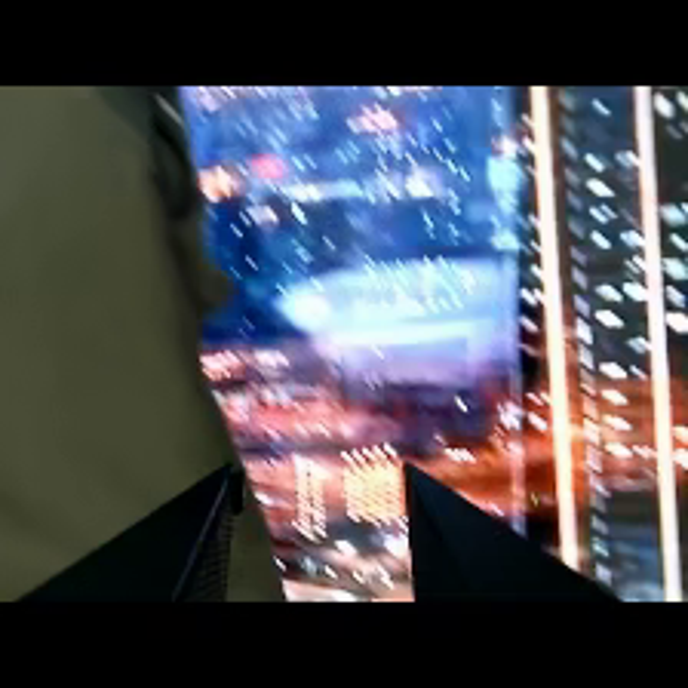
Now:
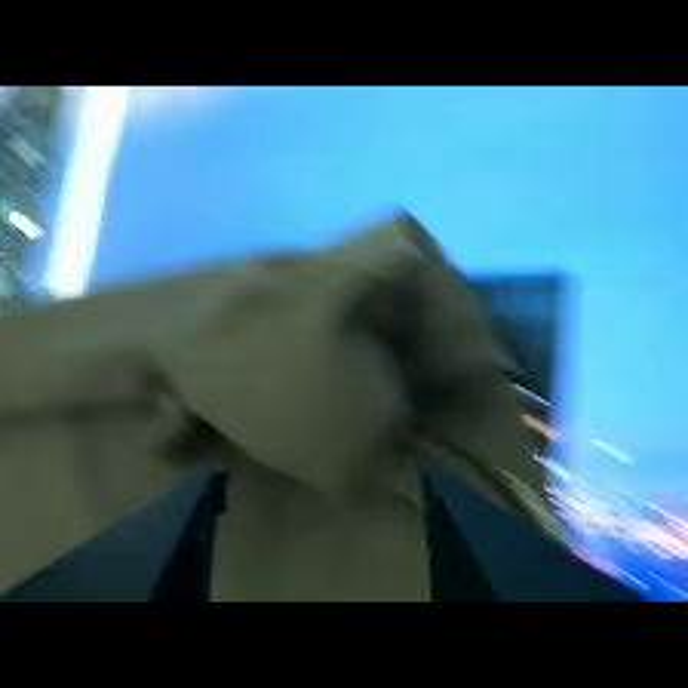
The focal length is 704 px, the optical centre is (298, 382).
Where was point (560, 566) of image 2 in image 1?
on the gripper
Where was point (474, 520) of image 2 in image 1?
on the gripper
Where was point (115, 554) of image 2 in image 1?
on the gripper
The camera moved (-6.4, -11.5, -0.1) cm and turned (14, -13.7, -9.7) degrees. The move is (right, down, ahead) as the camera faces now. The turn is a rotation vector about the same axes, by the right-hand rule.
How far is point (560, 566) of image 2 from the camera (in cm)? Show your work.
Match in image 1: it moves with the camera, so can't triangulate
Depth by eye ≈ 13.0 cm
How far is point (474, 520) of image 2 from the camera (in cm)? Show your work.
Match in image 1: it moves with the camera, so can't triangulate
Depth by eye ≈ 16.1 cm
